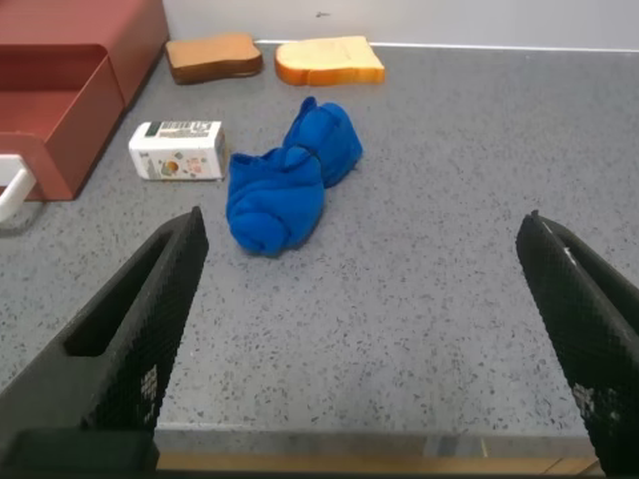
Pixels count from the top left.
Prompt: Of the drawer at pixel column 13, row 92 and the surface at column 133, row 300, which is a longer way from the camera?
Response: drawer at pixel column 13, row 92

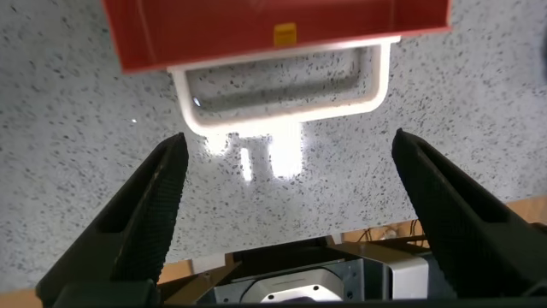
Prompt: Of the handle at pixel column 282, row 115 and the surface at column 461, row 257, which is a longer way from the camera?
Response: handle at pixel column 282, row 115

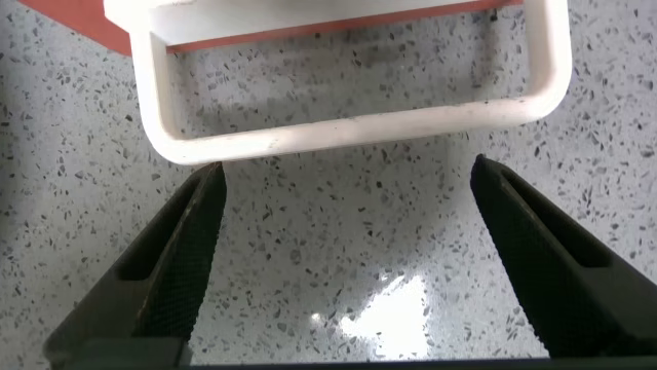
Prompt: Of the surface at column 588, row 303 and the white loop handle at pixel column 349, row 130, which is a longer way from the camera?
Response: white loop handle at pixel column 349, row 130

